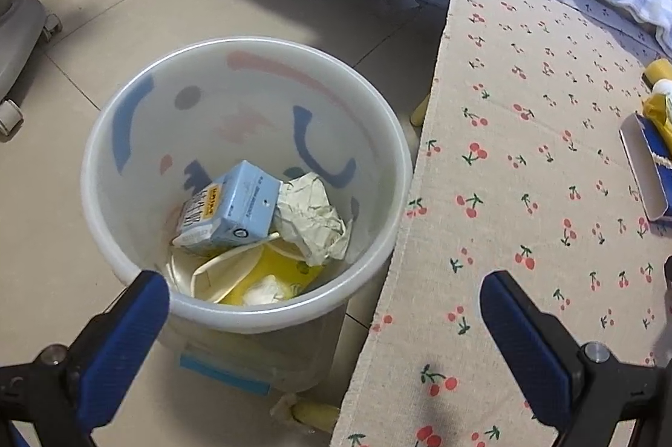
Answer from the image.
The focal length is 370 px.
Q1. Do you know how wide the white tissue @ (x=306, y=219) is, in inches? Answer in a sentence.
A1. Edge to edge, the white tissue @ (x=306, y=219) spans 1.8 in.

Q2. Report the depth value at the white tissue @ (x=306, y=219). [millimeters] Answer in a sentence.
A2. From the lens, the white tissue @ (x=306, y=219) is about 275 mm away.

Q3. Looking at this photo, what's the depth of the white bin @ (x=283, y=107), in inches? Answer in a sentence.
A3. The range from the camera to the white bin @ (x=283, y=107) is 11.2 in.

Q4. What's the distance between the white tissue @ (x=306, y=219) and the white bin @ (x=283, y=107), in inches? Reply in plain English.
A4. Straight-line distance, the white tissue @ (x=306, y=219) to the white bin @ (x=283, y=107): 3.5 in.

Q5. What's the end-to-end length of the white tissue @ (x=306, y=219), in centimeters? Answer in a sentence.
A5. The maximum extent of the white tissue @ (x=306, y=219) is roughly 6.8 cm.

